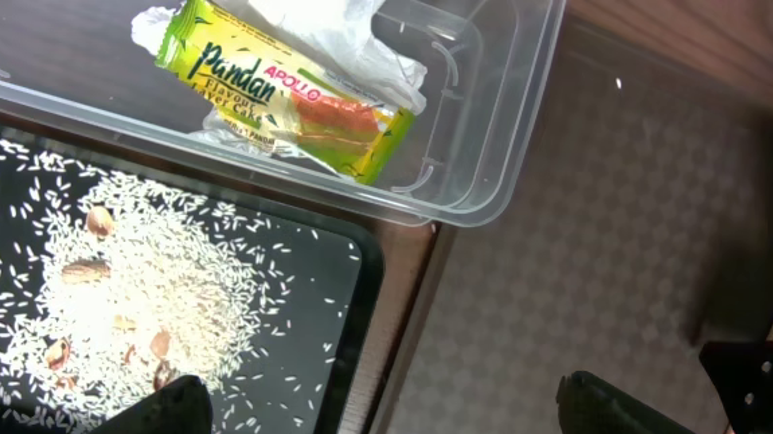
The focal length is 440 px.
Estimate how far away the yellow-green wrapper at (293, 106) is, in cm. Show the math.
Actual span: about 13.2 cm
Edges: (166, 36), (387, 158)
Apparent span = sqrt((387 - 166)^2 + (158 - 36)^2) = 252 px
Depth = focal length * actual span / apparent span = 440 * 13.2 / 252 = 23.0 cm
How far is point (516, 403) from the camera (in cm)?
30.8
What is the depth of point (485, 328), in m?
0.30
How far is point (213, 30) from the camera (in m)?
0.22
